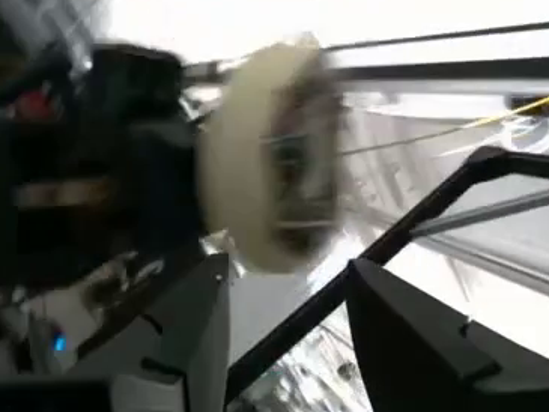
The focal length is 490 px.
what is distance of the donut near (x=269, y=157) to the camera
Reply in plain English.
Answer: Close to 149 millimetres.
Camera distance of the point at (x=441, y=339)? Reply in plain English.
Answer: 72 millimetres or so.
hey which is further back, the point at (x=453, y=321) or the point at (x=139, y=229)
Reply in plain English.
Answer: The point at (x=139, y=229), I'd say.
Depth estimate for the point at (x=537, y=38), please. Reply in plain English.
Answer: The camera is 1289 millimetres from the point at (x=537, y=38).
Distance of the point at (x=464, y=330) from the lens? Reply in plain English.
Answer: The point at (x=464, y=330) sits about 74 millimetres away.
